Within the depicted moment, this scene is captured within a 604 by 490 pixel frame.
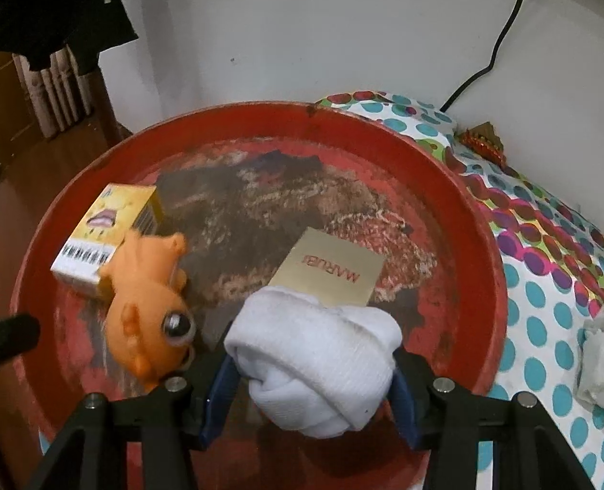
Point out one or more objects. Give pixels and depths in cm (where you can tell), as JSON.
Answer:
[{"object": "worn red round tray", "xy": [458, 215], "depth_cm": 19.0}, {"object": "orange rubber toy", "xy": [141, 301], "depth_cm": 11.3}, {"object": "gold box", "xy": [333, 272]}, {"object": "rolled white sock", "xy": [314, 358], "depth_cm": 7.9}, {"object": "yellow medicine box", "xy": [108, 234], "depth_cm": 16.4}, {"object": "dotted cloth", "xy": [554, 301], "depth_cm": 17.2}]

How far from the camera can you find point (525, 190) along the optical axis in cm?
26.3

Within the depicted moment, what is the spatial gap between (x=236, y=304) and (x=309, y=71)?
424mm

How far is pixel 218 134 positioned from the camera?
282 mm

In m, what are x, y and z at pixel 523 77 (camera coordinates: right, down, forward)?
(0.250, -0.193, 0.223)

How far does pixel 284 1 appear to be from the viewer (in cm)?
36.7

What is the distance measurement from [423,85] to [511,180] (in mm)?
167

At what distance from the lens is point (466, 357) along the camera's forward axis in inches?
5.11

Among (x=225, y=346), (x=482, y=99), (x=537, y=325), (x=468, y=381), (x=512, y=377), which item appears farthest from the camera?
(x=482, y=99)

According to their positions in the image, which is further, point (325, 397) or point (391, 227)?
point (391, 227)

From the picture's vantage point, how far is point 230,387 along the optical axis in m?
0.09

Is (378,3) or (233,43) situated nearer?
(378,3)

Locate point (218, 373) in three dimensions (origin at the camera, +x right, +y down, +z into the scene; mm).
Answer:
(-26, 39, 82)

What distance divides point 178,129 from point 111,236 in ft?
0.48

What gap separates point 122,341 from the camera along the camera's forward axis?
0.344ft

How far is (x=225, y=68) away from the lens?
567mm

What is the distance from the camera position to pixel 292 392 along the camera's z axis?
0.258 feet

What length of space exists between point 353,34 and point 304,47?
99mm
